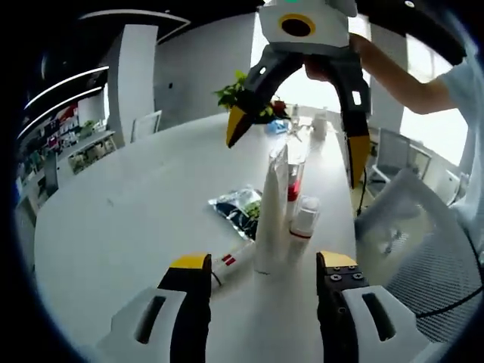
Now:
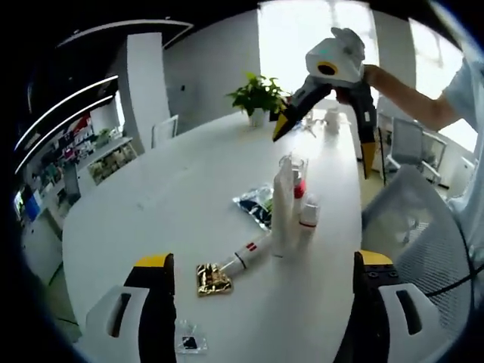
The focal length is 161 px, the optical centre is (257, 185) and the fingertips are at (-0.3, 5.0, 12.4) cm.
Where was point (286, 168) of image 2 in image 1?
[283, 160]
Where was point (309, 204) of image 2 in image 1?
[306, 209]
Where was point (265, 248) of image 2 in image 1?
[246, 261]
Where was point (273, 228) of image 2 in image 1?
[259, 234]
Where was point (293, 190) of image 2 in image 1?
[287, 189]
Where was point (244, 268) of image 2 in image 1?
[219, 285]
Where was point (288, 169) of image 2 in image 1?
[284, 162]
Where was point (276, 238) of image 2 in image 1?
[261, 248]
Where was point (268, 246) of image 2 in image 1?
[249, 259]
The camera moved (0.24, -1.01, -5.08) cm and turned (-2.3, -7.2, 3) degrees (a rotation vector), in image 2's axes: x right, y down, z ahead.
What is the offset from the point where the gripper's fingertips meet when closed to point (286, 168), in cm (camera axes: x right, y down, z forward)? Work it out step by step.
Same point in image 1: (283, 160)
Lens distortion: small
Corrected for the turn = (283, 160) rotated by (2.3, 7.2, -3) degrees = (303, 151)
Disparity in x = 303 - 286 = 17 px
Pixels from centre = 303 - 257 = 46 px
Depth = (focal length · move right - pixels from centre · move ahead) / disparity = (161 · 0.24 - 46 · (-5.08)) / 17 = (38.64 - (-233.68)) / 17 = 272.32 / 17 = 16.0 cm
Right of the camera = (x - centre x) · depth / focal length = (286 - 257) · 16.0 / 161 = 2.9 cm
Down from the camera = (y - centre y) · depth / focal length = (168 - 185) · 16.0 / 161 = -1.7 cm
Offset = (right, down, depth) - fingertips = (2.9, -1.7, 16.0) - (-0.3, 5.0, 12.4) = (3.2, -6.7, 3.6) cm
Between the fingers? no
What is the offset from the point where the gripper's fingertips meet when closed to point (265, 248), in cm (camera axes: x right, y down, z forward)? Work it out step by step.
Same point in image 1: (246, 261)
Lens distortion: small
Corrected for the turn = (246, 261) rotated by (2.3, 7.2, -3) degrees = (270, 253)
Disparity in x = 270 - 265 = 5 px, too small to triangulate
Depth by eye ≈ 26.7 cm
Right of the camera ≈ 1.4 cm
Down from the camera ≈ 11.0 cm
Offset = (right, down, depth) - fingertips = (1.4, 11.0, 26.7) - (-0.3, 5.0, 12.4) = (1.7, 6.0, 14.3) cm
Between the fingers? no
